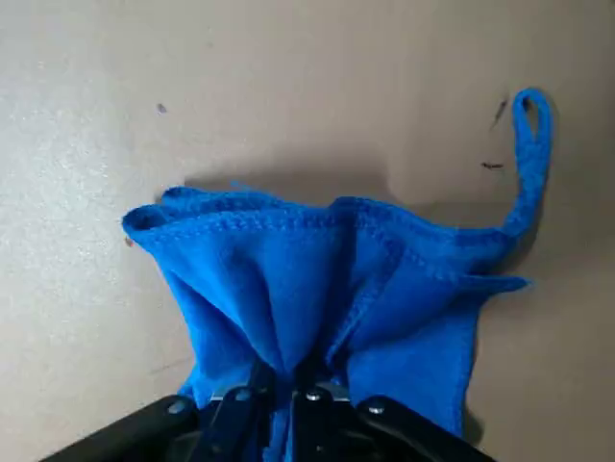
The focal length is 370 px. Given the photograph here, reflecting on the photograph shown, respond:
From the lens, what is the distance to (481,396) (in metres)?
0.18

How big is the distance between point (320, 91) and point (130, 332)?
5.22 inches

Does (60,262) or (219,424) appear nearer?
(219,424)

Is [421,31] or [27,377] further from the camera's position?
[27,377]

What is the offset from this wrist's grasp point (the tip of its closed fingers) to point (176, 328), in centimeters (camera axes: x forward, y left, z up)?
(1.0, 5.1, 1.2)

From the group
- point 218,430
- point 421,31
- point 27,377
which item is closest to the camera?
point 218,430

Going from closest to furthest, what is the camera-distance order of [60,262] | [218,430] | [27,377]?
[218,430] → [60,262] → [27,377]

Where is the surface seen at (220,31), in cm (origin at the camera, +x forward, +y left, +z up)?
(12.2, 2.9, 6.7)

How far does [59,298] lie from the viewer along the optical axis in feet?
0.54

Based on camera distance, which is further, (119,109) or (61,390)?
(61,390)

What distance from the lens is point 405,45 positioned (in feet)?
0.40

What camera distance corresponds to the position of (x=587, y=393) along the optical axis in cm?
17.3

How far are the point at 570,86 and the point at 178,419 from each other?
0.526ft

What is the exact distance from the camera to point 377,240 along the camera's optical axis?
131mm

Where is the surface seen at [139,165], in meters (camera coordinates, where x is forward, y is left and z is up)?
(0.139, 0.064, 0.025)

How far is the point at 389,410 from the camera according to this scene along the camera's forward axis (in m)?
0.10

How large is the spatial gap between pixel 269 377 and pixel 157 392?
8.9 centimetres

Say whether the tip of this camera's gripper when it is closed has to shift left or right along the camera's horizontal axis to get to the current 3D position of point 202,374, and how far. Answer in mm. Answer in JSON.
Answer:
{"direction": "left", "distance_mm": 33}

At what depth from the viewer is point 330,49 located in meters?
0.12

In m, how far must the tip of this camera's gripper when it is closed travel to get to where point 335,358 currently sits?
0.02

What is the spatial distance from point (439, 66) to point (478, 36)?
15 millimetres

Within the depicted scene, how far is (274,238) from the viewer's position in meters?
0.12

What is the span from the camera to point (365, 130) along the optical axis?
5.21 inches

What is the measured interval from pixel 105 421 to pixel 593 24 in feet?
0.87

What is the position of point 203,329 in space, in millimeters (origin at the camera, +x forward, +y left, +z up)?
(139, 40, -36)

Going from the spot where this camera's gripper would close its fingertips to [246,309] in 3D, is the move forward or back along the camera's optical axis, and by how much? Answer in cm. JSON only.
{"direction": "back", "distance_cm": 2.6}

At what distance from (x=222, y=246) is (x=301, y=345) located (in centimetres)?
4.5
